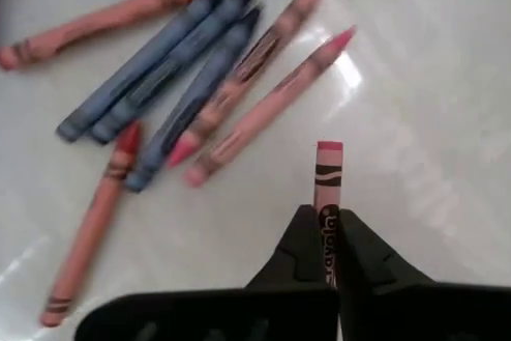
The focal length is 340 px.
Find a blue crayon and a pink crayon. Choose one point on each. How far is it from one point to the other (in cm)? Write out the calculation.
Blue crayon: pixel (214, 26), depth ≈ 12.8 cm
Pink crayon: pixel (288, 90), depth ≈ 12.8 cm
Difference across the image ≈ 3.7 cm
Depth difference = 12.8 − 12.8 = 0.0 cm
Straight-line distance = √(difference across the image² + depth difference²) = √(3.7² + 0.0²) = 3.7 cm
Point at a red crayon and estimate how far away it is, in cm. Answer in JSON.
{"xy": [154, 2], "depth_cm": 12.8}
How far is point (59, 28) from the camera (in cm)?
12.7
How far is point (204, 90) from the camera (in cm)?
12.7
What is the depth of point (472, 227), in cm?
13.9
